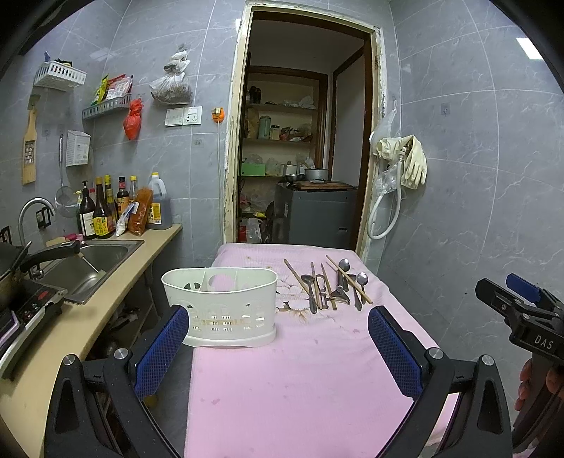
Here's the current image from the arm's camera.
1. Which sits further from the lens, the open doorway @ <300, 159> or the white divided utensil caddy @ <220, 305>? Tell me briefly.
I think the open doorway.
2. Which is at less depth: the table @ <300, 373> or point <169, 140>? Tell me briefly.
Looks like the table @ <300, 373>.
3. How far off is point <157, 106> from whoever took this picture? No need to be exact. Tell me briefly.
The camera is 72 cm from point <157, 106>.
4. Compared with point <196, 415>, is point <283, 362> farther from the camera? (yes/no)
yes
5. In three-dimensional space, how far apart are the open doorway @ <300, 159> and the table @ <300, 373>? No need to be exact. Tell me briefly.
Estimated: 216 cm.
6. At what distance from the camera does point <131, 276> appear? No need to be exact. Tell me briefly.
Looks like 49 cm.
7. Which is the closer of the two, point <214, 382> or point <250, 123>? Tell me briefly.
That would be point <214, 382>.
